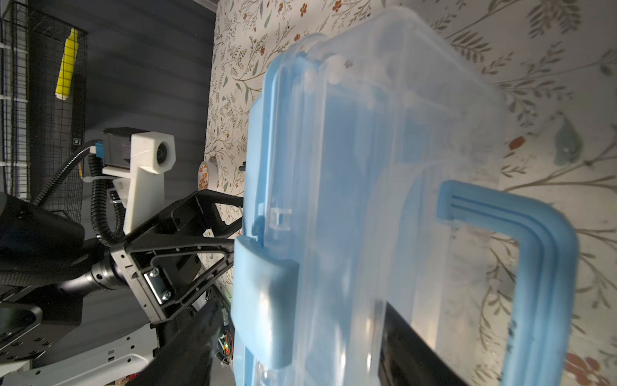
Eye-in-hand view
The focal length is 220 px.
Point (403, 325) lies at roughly 0.075 metres from the camera.
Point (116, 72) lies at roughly 0.543 metres from the camera.
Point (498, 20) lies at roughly 0.171 metres from the camera.
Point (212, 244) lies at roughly 0.171 metres from the camera.
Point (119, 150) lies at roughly 0.185 metres from the camera.
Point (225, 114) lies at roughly 0.554 metres from the camera.
